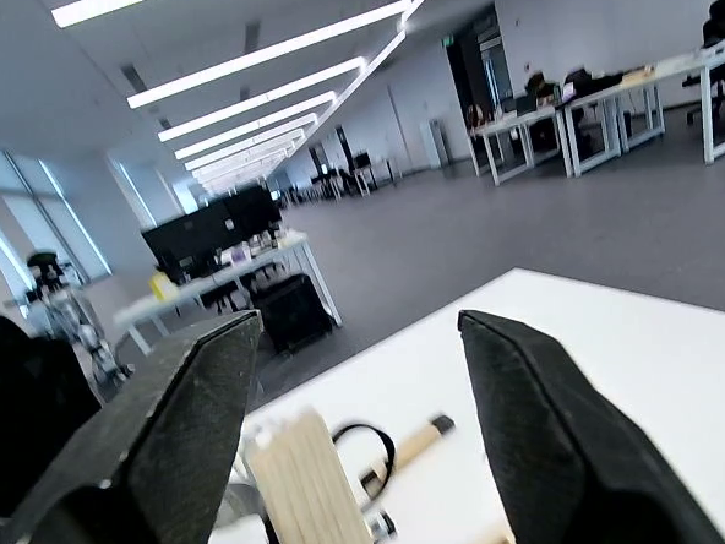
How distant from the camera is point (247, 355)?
8.6 centimetres

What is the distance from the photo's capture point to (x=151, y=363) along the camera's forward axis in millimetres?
67

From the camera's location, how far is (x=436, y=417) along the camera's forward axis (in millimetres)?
446

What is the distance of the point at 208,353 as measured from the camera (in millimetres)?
68

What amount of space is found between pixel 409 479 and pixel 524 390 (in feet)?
1.24

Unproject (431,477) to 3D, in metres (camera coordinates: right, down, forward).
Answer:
(0.072, 0.215, 0.375)

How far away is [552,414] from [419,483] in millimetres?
375

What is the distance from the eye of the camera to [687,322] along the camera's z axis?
1.436 feet

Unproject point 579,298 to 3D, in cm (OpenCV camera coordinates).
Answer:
(34.0, 4.2, 58.2)

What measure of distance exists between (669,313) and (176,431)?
580mm

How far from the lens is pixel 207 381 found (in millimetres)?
68

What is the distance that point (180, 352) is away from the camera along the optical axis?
0.217 ft

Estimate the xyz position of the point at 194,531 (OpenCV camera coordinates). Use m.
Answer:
(-0.030, 0.046, 0.063)

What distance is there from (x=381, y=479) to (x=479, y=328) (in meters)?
0.38

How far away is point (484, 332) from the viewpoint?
0.255ft

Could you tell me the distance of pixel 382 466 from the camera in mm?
405
